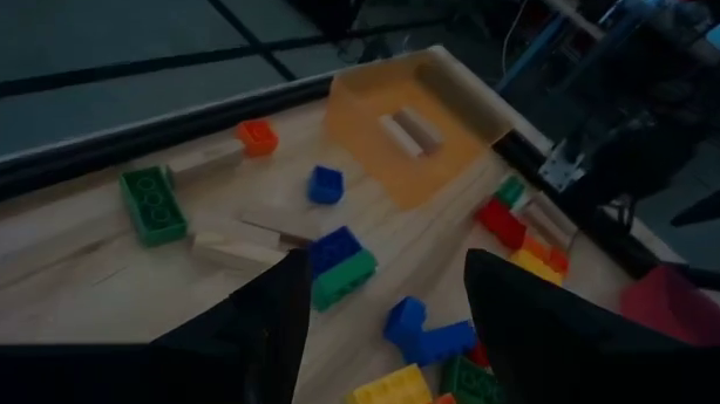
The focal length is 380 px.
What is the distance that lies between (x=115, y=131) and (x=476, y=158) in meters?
0.479

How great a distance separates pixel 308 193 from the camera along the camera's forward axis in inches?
15.82

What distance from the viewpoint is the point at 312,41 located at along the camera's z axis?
2228 millimetres

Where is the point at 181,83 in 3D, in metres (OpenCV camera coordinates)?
(-0.746, -0.494, 1.572)

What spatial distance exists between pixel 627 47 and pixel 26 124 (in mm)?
2791

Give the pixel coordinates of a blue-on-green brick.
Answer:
(342,265)

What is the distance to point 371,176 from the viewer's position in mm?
467

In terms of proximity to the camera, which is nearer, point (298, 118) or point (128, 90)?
point (298, 118)

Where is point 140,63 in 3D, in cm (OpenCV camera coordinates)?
(-90.2, -56.7, 153.9)

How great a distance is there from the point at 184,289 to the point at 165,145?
0.477ft

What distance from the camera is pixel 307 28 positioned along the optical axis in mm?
2298

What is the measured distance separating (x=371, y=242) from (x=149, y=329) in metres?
0.218

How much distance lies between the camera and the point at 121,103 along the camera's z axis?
1384mm

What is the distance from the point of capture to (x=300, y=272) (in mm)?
90

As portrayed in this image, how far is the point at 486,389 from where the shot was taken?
1.090 ft

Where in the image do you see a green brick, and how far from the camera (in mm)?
(150, 205), 300 mm

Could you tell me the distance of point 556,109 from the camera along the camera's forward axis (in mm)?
2881

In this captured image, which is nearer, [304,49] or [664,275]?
[664,275]

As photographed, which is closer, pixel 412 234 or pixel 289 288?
pixel 289 288
